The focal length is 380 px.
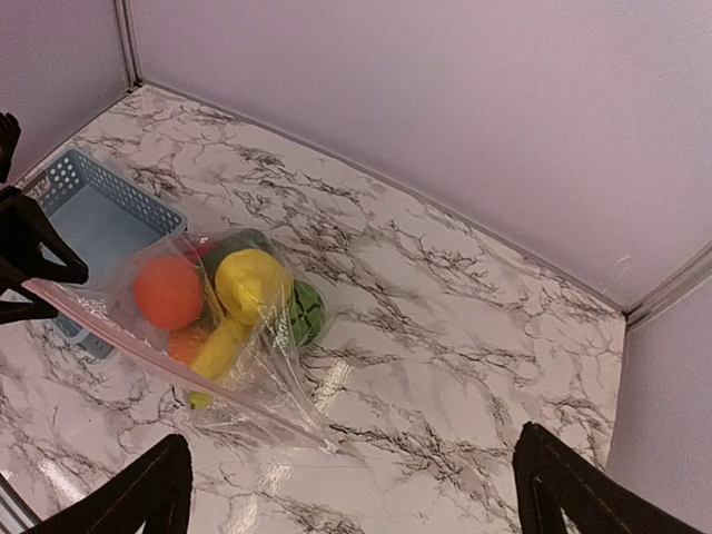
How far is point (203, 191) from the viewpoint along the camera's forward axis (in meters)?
0.575

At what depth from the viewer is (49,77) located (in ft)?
1.801

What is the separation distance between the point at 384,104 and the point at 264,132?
0.780 ft

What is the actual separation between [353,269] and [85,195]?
18.19 inches

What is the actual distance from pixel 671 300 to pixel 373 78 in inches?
24.53

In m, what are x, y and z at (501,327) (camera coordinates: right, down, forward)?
(0.224, 0.092, 0.523)

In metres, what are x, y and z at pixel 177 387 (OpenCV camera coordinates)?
(-0.201, 0.146, 0.408)

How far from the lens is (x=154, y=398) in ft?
1.297

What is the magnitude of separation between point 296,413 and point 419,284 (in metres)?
0.250

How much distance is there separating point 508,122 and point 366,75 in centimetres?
22.5

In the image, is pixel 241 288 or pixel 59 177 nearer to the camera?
pixel 241 288

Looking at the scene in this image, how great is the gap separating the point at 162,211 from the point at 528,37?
52.3cm

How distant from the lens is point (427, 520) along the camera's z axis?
1.202 feet

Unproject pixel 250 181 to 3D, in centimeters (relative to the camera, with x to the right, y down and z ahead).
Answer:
(-15.6, -13.3, 60.2)

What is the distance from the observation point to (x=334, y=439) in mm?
408

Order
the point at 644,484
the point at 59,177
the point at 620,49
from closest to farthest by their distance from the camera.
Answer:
the point at 620,49 → the point at 644,484 → the point at 59,177

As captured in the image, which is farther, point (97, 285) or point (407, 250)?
point (407, 250)

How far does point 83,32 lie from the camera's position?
1.861ft

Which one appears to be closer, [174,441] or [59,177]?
[174,441]

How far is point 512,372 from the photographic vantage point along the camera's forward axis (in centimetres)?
48.6

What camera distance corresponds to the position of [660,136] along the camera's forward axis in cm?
37.1

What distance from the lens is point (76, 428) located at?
0.351 meters

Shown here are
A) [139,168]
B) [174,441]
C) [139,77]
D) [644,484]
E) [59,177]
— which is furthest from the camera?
[139,77]
